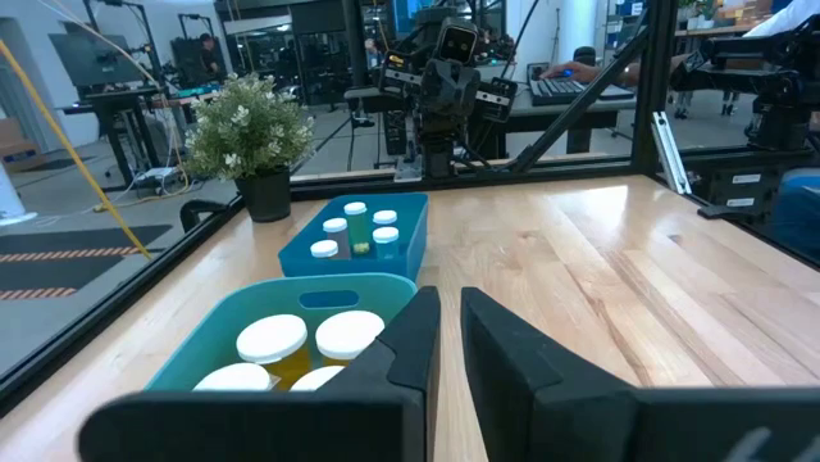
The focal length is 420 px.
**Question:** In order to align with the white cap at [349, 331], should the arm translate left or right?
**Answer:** left

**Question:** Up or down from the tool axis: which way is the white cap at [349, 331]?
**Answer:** down

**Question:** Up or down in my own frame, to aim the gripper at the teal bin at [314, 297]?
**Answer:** down

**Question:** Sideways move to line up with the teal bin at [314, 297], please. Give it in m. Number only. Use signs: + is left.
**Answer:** 0.089

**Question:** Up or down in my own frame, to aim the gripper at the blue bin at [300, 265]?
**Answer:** down

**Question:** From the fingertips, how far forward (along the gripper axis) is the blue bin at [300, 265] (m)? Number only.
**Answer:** 0.253

